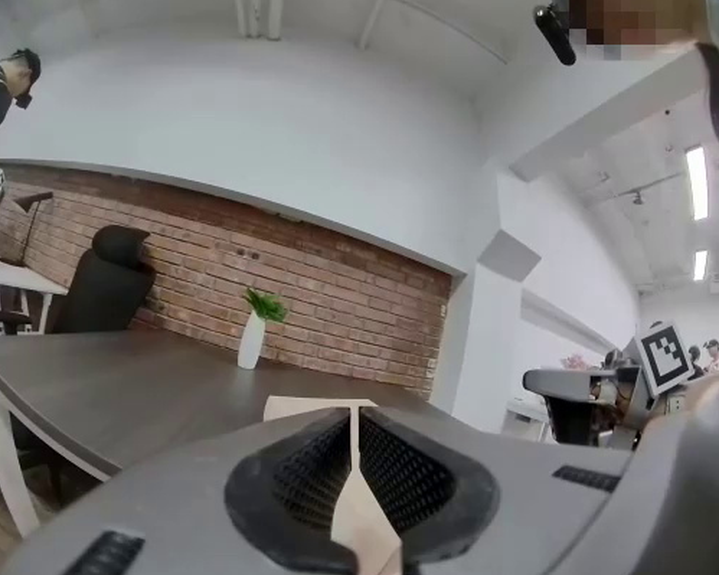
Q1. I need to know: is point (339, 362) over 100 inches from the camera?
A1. no

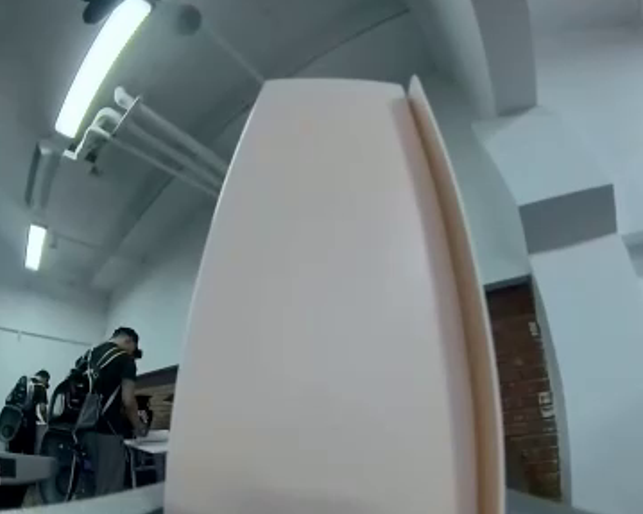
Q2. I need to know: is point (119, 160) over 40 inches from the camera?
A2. yes

